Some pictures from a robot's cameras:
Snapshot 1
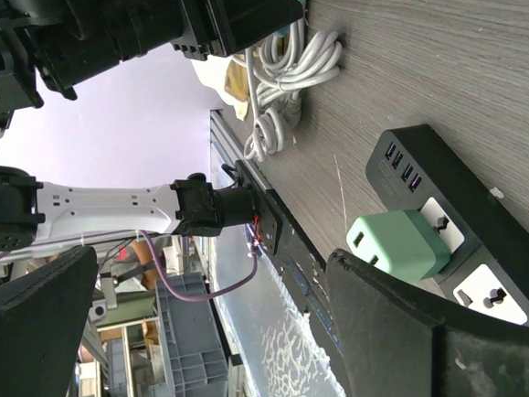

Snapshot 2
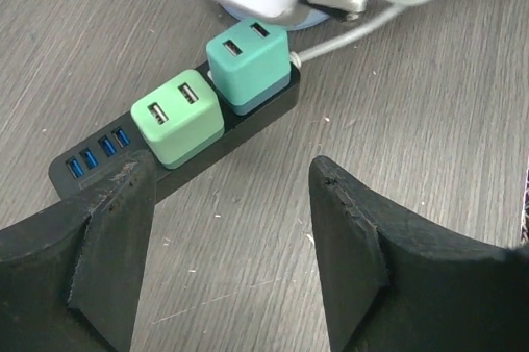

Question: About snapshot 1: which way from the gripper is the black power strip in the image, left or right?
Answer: right

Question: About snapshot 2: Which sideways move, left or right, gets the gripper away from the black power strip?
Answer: right

